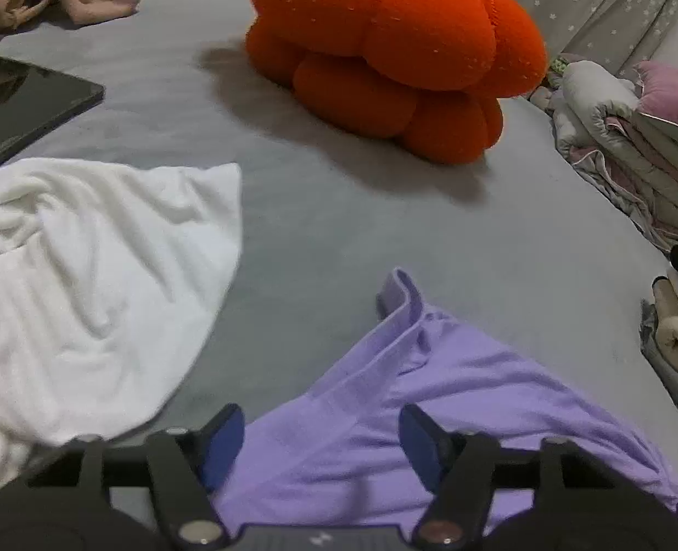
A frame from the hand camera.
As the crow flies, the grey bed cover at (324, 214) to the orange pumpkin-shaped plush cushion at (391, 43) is 6 inches.
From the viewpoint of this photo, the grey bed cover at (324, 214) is 12 inches away.
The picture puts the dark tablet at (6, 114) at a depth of 9 inches.
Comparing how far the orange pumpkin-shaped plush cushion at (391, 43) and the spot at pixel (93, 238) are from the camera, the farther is the orange pumpkin-shaped plush cushion at (391, 43).
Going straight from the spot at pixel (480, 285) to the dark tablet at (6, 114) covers 17 inches.
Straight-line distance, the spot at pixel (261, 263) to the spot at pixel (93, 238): 4 inches.
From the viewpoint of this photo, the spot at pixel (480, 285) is 13 inches away.
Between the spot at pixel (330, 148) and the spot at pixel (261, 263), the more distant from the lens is the spot at pixel (330, 148).
